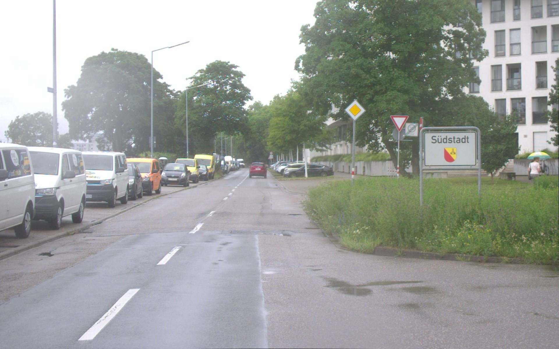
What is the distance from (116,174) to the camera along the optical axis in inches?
1373

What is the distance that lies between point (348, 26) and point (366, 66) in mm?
2440

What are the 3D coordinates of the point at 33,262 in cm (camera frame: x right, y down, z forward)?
(-396, 147, 1614)

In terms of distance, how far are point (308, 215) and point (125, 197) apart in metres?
8.92

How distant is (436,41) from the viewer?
57594 mm

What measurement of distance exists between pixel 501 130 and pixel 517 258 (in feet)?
129

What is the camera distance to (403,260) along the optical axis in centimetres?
1632

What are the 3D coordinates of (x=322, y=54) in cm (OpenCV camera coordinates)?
(254, -660, 5671)

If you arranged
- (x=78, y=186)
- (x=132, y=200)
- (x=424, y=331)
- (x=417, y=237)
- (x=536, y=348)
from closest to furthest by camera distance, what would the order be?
(x=536, y=348), (x=424, y=331), (x=417, y=237), (x=78, y=186), (x=132, y=200)

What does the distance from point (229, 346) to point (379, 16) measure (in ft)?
162

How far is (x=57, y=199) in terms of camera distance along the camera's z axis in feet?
76.9

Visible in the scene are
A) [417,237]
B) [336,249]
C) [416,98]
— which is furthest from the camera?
[416,98]

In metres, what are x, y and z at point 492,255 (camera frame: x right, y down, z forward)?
(3.26, 1.28, 15.12)

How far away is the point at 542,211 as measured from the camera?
15994 millimetres

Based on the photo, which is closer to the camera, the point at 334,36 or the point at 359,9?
the point at 359,9

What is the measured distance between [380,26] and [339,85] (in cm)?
401

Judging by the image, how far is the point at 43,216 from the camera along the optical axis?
21598mm

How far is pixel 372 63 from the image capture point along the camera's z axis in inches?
2151

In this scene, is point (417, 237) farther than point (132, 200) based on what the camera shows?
No

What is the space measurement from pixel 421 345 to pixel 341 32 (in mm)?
49024

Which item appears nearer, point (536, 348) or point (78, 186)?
point (536, 348)

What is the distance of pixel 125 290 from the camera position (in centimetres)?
1174

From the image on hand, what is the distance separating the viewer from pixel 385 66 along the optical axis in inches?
2161
